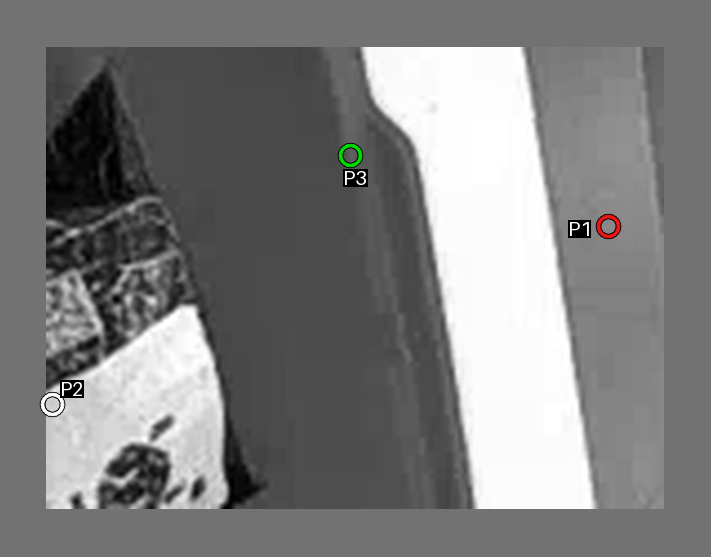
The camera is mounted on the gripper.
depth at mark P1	2.16 metres
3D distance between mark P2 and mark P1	2.07 metres
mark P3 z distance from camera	0.22 metres
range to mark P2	0.20 metres
